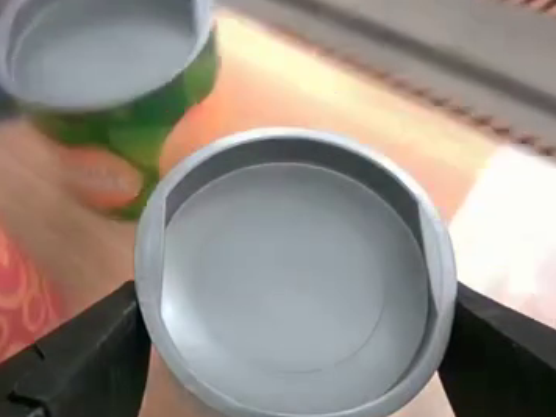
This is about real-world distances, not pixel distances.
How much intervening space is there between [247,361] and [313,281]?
2.1 centimetres

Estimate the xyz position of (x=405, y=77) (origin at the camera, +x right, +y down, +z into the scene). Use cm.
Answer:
(37.9, -39.2, 154.5)

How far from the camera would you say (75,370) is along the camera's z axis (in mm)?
65

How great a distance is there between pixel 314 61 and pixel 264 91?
2.7cm

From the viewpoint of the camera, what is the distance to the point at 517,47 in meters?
1.579

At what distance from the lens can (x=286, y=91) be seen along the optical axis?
0.699 feet

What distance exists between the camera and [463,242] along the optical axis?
0.570 ft

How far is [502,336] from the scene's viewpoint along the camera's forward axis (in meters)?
0.081

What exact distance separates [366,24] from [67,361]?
5.819ft

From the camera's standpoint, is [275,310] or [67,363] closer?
[67,363]

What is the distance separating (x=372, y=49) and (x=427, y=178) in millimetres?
1539

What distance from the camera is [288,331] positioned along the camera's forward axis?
0.321ft

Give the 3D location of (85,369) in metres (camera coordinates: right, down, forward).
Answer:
(-0.026, 0.022, 0.068)

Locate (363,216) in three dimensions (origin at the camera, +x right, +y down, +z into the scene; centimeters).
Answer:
(1.8, 0.2, 10.9)

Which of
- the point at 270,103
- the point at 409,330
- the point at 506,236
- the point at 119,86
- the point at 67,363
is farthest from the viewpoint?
the point at 270,103

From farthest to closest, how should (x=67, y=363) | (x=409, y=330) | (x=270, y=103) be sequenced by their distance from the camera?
(x=270, y=103), (x=409, y=330), (x=67, y=363)

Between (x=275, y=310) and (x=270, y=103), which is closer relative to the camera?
(x=275, y=310)

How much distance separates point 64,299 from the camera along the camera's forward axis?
16.8cm

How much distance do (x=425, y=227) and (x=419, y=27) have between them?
172.4 centimetres

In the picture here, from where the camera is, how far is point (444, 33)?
5.391ft

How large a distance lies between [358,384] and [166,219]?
0.165 ft

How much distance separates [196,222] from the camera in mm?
108

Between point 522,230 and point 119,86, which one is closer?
point 119,86
